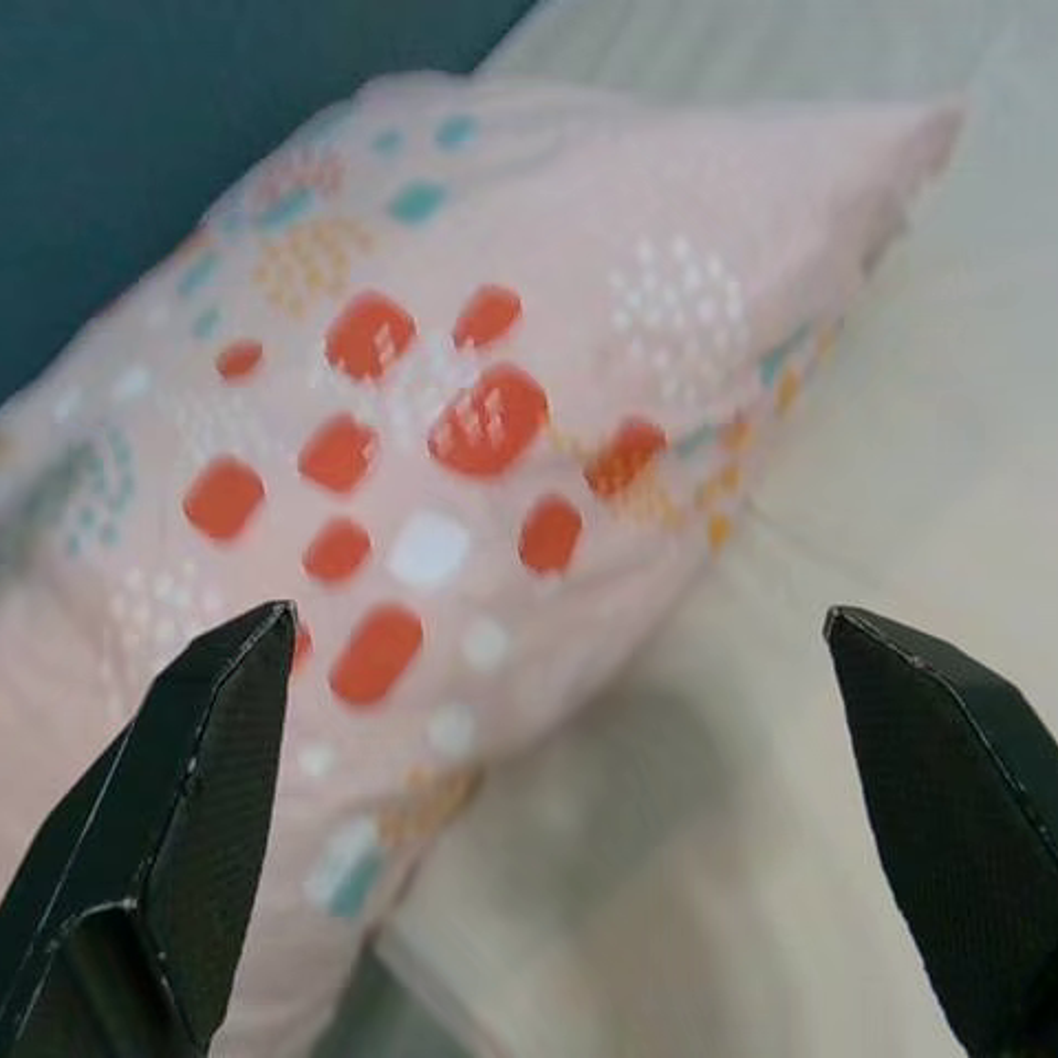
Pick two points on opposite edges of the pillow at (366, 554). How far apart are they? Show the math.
Actual size ≈ 26.2 cm
Endpoints: (89, 327), (562, 716)
Size in pixels = √((562 - 89)² + (716 - 327)²) = 612 px
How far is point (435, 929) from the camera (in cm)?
37.0
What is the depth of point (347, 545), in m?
0.32
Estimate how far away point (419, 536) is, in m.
0.32
